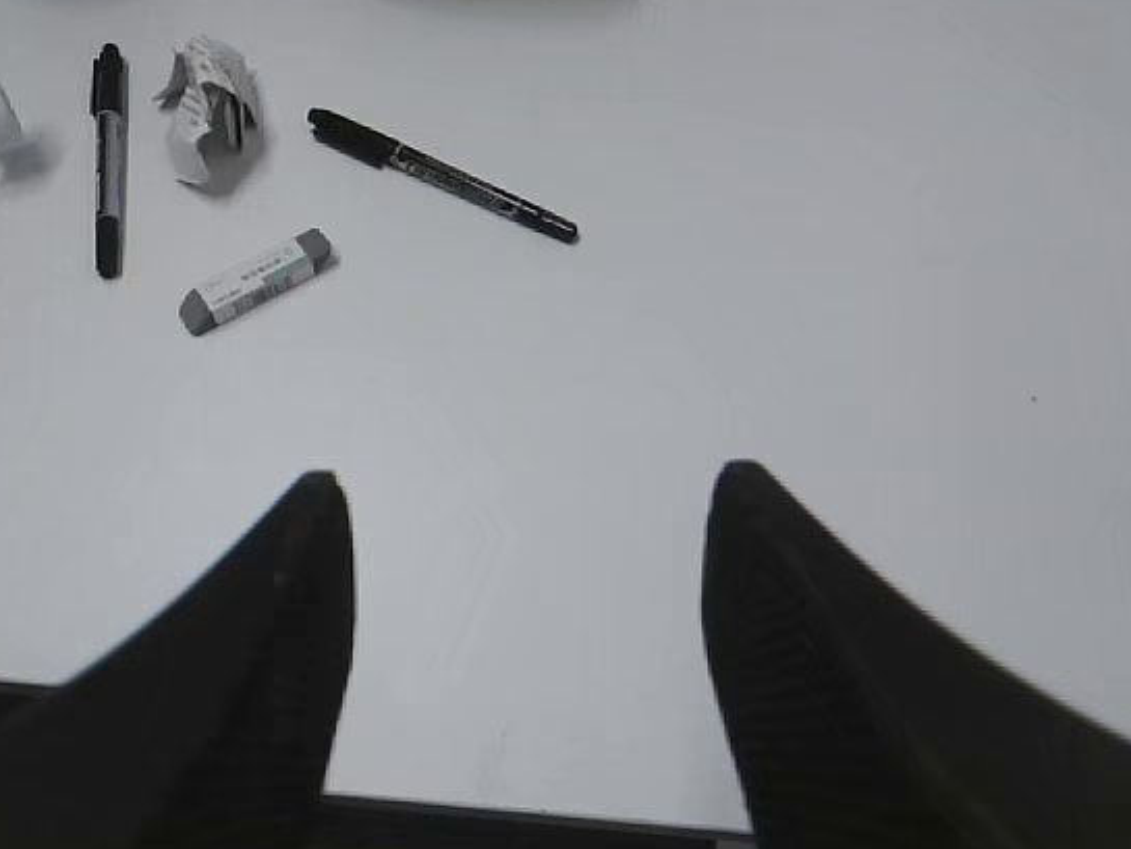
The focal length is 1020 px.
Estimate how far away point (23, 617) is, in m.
0.340
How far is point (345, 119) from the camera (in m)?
0.459
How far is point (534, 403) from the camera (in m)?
0.384
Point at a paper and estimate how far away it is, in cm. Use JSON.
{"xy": [210, 90], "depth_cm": 43.2}
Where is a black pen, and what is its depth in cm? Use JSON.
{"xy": [366, 144], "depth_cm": 45.4}
